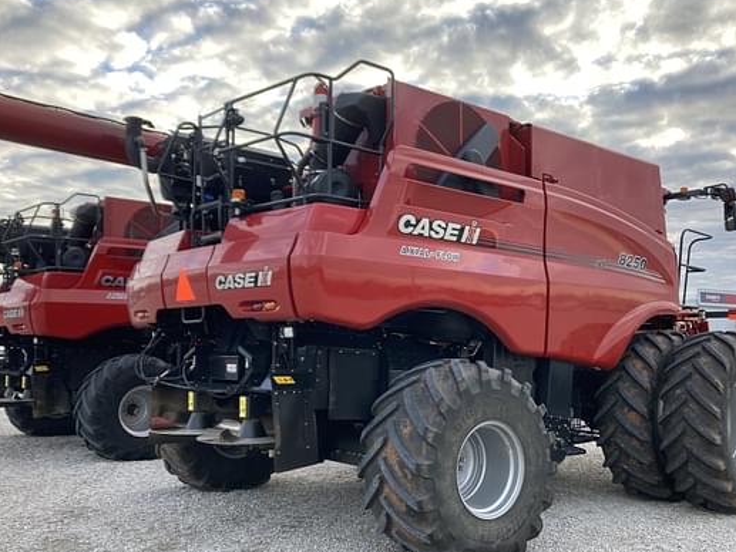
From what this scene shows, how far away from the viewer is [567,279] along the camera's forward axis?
5.87 m

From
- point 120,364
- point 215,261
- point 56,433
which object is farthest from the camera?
point 56,433

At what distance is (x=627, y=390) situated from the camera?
20.6 ft

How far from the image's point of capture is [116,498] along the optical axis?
22.0 feet

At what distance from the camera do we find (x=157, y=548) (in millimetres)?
5095

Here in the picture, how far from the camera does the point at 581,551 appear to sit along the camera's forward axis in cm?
491

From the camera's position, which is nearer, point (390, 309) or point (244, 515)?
point (390, 309)

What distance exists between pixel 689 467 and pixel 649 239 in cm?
216

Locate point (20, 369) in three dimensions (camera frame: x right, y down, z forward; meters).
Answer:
(-4.64, 1.25, 10.24)

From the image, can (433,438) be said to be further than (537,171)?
No

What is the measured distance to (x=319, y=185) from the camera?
515cm

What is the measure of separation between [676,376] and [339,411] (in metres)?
2.90

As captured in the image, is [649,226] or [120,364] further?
[120,364]

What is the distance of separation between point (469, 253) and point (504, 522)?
1.78 metres

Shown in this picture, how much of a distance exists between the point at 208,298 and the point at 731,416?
4495 millimetres

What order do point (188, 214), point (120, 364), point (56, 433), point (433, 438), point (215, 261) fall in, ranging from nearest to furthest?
1. point (433, 438)
2. point (215, 261)
3. point (188, 214)
4. point (120, 364)
5. point (56, 433)

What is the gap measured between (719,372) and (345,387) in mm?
3144

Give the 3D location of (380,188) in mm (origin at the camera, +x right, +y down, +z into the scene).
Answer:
(84, -574, 4977)

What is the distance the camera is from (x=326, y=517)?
5.86m

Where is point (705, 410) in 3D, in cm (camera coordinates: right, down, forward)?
(265, 106, 591)

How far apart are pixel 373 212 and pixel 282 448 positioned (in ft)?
5.28

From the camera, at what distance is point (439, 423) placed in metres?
4.49

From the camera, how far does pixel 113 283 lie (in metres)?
10.00
